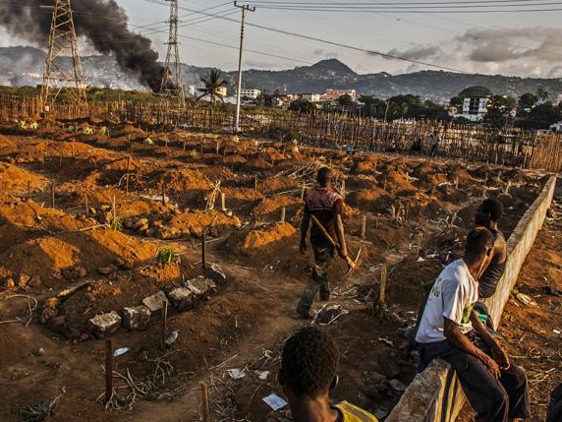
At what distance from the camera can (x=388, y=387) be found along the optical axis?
4.19 metres

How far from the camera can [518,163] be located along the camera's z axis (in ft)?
76.1

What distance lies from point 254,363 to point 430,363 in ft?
6.76

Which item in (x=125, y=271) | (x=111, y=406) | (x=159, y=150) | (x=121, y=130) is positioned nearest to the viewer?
(x=111, y=406)

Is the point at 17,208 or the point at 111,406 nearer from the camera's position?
the point at 111,406

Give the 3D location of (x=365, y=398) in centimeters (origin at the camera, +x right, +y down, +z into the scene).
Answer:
(79, 175, 403)

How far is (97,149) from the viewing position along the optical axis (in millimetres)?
18639

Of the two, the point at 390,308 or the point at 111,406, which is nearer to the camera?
the point at 111,406

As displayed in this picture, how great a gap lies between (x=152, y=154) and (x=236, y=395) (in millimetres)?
15661

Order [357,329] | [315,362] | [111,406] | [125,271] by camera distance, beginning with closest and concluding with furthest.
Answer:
1. [315,362]
2. [111,406]
3. [357,329]
4. [125,271]

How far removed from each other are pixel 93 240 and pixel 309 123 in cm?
2272

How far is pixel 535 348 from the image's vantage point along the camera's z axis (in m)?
5.47

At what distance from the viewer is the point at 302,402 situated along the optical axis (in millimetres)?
1753

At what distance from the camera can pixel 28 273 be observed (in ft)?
21.0

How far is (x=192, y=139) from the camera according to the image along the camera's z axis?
22973 millimetres

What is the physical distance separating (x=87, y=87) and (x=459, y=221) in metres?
56.2

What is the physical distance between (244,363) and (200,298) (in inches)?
62.6

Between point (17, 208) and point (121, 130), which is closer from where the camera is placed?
point (17, 208)

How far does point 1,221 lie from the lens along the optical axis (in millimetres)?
7692

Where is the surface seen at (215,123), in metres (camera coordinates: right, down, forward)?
(-5.10, -6.79, 33.22)

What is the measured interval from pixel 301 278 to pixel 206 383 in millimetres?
3378

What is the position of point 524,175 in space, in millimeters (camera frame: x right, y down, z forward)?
(10750, -1567, 19282)

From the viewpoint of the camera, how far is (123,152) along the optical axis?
61.0ft
